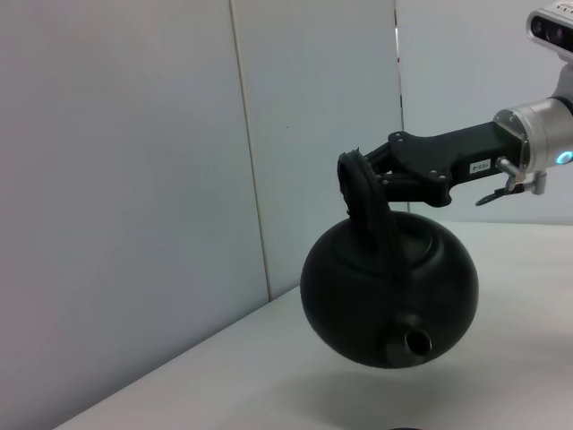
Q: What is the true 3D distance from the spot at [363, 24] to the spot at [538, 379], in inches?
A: 22.8
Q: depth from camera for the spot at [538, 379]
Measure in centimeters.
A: 43.3
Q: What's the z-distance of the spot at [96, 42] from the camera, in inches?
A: 19.0
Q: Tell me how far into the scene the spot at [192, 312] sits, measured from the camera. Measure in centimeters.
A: 58.4
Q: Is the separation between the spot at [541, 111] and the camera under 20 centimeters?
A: no
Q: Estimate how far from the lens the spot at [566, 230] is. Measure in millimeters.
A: 807
